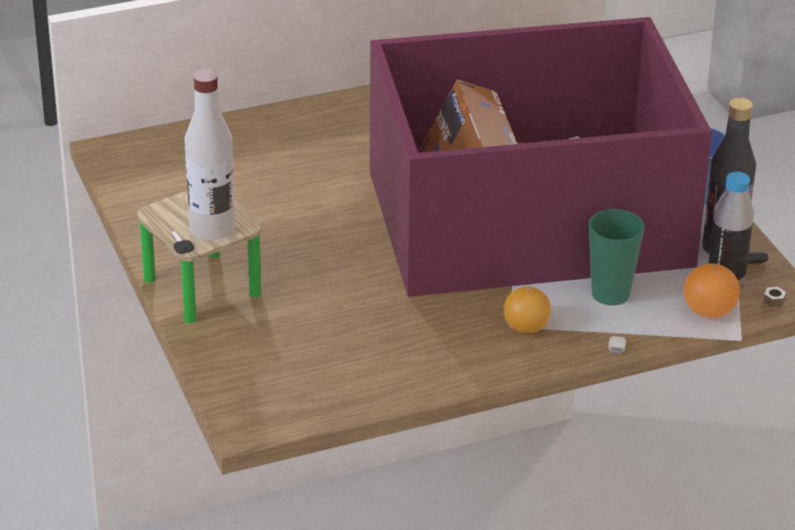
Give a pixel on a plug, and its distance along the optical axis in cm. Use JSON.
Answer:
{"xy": [617, 344], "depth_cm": 289.2}

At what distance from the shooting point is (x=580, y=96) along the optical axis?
3189 millimetres

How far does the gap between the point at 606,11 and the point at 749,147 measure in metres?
2.083

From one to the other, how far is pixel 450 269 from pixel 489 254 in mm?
55

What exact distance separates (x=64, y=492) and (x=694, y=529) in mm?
1072

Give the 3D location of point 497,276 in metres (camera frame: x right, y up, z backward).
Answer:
(0.133, -0.015, -2.986)

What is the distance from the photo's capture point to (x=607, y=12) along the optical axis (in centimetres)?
501.0

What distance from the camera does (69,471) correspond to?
3862 millimetres

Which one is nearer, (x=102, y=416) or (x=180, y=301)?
(x=180, y=301)

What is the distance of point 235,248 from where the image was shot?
3.066 metres

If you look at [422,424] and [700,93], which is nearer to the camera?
[422,424]

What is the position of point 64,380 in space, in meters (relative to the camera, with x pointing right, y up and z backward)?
(-0.605, -0.210, -4.060)

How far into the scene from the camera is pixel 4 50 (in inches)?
196.32

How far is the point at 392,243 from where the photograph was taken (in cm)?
306.2

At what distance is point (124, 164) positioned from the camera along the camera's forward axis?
10.593ft

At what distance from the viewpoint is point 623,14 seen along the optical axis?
4.976 meters

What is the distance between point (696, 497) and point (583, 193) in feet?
3.466

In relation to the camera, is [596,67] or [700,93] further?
[700,93]
